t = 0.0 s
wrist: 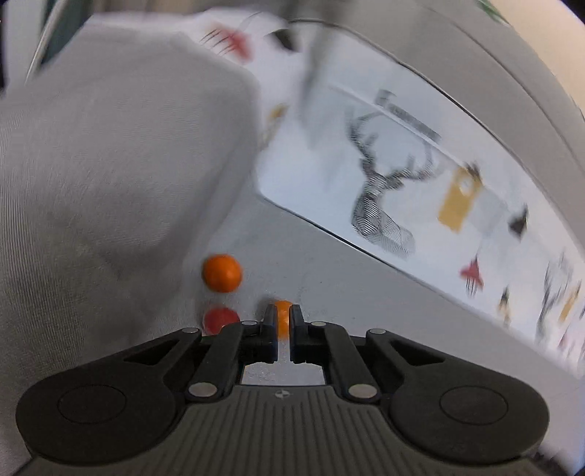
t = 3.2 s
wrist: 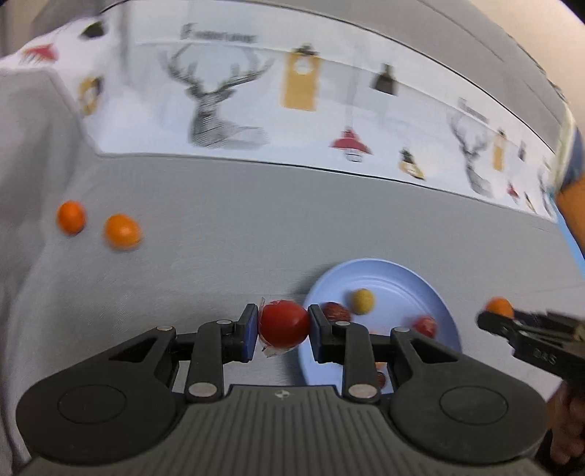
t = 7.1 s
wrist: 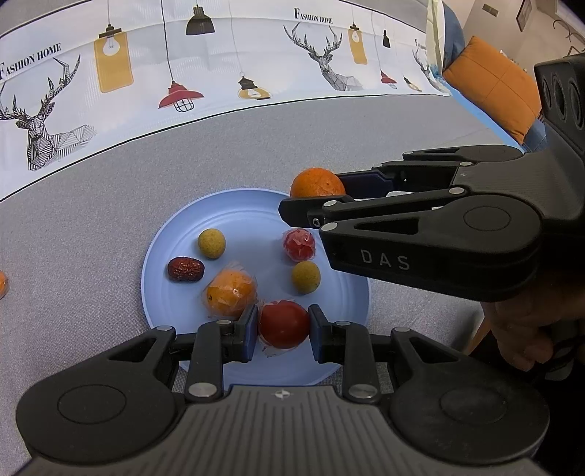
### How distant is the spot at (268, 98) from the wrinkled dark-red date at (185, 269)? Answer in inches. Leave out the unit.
15.0

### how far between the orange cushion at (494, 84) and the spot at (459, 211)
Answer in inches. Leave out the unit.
55.5

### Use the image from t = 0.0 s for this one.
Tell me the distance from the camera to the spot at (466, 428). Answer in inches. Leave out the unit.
1.5

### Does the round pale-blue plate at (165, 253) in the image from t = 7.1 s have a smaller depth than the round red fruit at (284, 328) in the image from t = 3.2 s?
No.

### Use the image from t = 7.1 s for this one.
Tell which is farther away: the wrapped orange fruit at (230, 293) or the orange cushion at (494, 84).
orange cushion

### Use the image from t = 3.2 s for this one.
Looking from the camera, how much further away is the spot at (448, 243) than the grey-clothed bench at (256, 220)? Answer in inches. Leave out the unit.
3.0

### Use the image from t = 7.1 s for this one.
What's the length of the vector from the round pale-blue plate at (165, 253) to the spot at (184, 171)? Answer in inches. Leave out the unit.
5.2

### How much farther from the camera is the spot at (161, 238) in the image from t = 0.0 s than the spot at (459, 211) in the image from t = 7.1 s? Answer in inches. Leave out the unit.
3.0

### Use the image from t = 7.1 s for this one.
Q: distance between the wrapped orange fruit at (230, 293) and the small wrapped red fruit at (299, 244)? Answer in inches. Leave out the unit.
3.3

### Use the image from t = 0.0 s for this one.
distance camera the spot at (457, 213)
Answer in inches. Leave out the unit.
16.6

